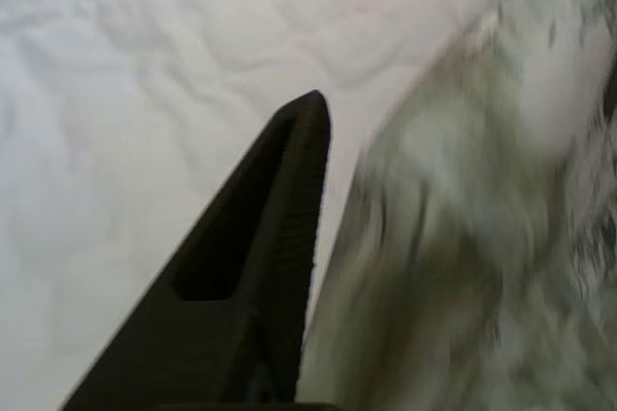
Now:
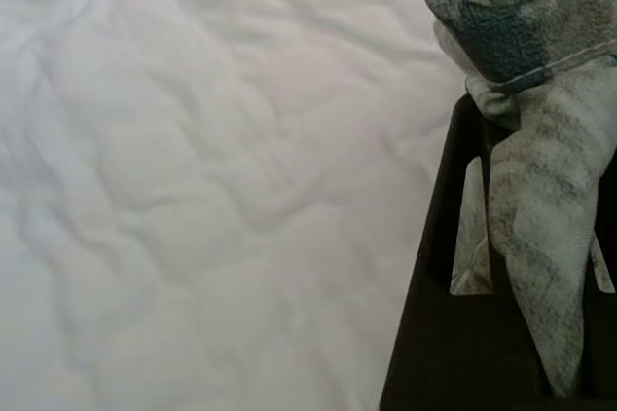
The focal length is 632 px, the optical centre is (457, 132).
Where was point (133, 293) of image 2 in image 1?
[243, 134]
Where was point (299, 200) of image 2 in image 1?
[379, 62]
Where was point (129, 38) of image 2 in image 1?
out of view
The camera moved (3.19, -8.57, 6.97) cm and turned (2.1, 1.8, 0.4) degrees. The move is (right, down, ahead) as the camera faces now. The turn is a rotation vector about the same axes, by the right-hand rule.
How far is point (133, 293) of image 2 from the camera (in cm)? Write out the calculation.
In image 1: (243, 134)
Lens distortion: small
Without the rotation = (243, 134) rotated by (-2.1, -1.8, -0.4) degrees = (221, 159)
Parallax in y = 159 - 293 = -134 px
Pixels from centre = 159 - 132 = 27 px
Depth = (focal length * move down - pixels from centre * move ahead) / parallax = (632 * (-8.57) - 27 * 6.97) / (-134) = (-5416.24 - 188.19) / (-134) = -5604.43 / (-134) = 41.8 cm
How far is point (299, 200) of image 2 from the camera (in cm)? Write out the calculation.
In image 1: (379, 62)
Lens distortion: small
Without the rotation = (379, 62) rotated by (-2.1, -1.8, -0.4) degrees = (359, 86)
Parallax in y = 86 - 200 = -114 px
Pixels from centre = 86 - 132 = -46 px
Depth = (focal length * move down - pixels from centre * move ahead) / parallax = (632 * (-8.57) - (-46) * 6.97) / (-114) = (-5416.24 - (-320.62)) / (-114) = -5095.62 / (-114) = 44.7 cm
